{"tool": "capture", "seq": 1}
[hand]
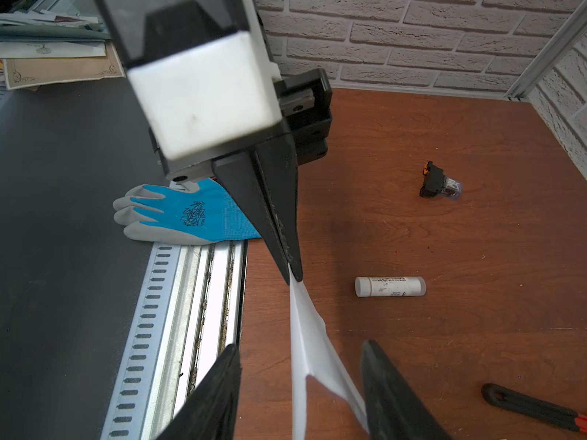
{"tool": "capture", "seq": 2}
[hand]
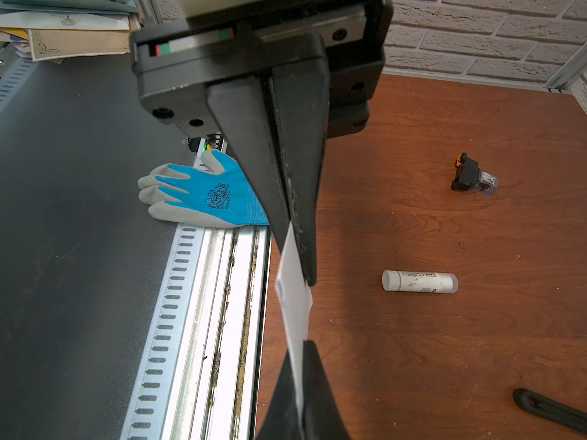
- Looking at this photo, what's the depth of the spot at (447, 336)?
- 12.8 in
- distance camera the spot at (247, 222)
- 14.2 in
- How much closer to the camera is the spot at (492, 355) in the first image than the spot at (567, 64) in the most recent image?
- 10.2 in
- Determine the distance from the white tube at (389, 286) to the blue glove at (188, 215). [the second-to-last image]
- 12.3 in
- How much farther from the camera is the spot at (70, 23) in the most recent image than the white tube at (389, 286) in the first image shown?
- 5.9 in
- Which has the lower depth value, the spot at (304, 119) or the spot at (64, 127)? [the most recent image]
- the spot at (304, 119)
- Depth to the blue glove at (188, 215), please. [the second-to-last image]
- 14.9 in
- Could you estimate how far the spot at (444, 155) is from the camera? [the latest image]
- 18.3 in
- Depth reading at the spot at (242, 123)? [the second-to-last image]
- 2.4 in
